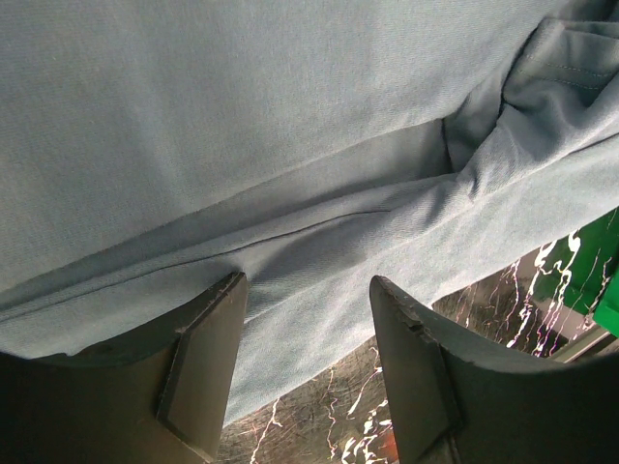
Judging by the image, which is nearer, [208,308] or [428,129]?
[208,308]

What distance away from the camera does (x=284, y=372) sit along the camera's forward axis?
0.18m

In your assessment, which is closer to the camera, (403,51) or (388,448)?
(403,51)

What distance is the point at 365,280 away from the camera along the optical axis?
182 mm

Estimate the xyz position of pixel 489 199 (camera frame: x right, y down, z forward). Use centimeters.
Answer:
(9.1, -1.8, 19.2)

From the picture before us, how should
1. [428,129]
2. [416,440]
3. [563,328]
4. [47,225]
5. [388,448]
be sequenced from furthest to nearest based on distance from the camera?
[563,328], [388,448], [428,129], [47,225], [416,440]

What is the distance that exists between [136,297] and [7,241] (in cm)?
4.0

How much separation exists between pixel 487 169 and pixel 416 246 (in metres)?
0.05

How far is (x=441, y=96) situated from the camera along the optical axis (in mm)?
149

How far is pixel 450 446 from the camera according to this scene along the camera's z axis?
0.07 m

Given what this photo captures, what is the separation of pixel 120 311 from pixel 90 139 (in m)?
0.06

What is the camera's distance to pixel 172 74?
0.352ft

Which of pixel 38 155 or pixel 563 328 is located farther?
pixel 563 328

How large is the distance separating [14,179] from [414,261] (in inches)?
6.41

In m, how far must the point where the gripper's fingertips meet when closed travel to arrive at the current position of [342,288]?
0.03

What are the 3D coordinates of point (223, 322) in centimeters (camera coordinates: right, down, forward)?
(-2.7, 2.7, 11.6)

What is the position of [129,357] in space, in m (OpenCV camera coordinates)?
(-0.032, 0.021, 0.066)

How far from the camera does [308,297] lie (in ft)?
0.55

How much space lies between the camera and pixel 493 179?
0.15 metres

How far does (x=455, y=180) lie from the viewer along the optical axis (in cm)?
16.1

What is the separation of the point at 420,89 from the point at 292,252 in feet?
0.26

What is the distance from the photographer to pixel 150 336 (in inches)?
3.26

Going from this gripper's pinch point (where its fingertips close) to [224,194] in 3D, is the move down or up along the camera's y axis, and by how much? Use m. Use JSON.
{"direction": "up", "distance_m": 0.033}

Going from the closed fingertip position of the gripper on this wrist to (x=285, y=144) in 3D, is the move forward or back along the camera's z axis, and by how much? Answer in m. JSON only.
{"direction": "back", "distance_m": 0.019}

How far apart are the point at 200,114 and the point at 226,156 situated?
0.051 feet

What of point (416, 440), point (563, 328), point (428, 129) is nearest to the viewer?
point (416, 440)

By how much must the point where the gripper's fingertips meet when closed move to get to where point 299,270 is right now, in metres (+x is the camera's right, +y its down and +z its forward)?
(-0.003, -0.006, 0.000)
